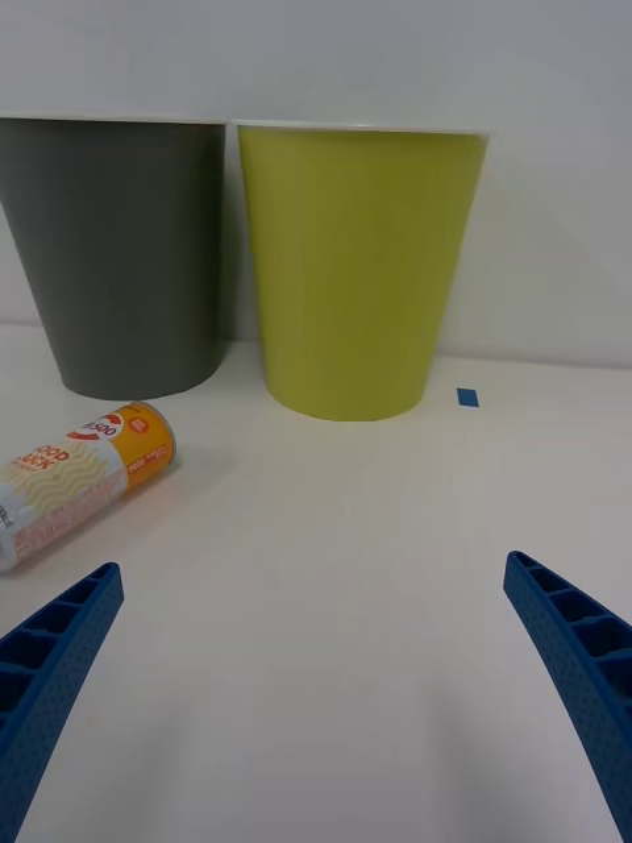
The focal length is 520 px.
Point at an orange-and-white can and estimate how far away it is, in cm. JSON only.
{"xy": [42, 495], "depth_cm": 28.8}
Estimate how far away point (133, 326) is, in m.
0.442
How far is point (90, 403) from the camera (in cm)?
47.1
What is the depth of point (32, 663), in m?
0.115
